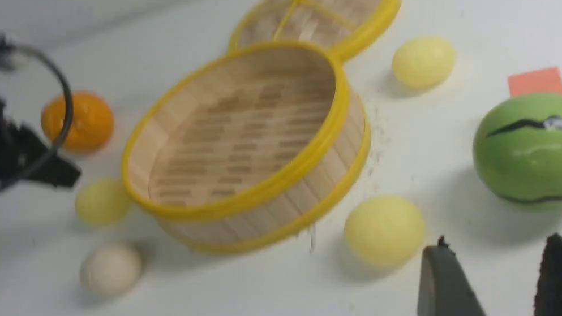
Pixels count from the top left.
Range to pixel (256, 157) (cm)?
Its depth is about 45.0 centimeters.
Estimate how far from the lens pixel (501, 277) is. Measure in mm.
316 millimeters from the camera.
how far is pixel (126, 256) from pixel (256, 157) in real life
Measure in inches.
~5.4 inches
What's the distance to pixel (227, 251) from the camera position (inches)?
I'd estimate 16.5 inches.
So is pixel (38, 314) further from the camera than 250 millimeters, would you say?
yes
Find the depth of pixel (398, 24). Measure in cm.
The depth is 54.3 centimeters.
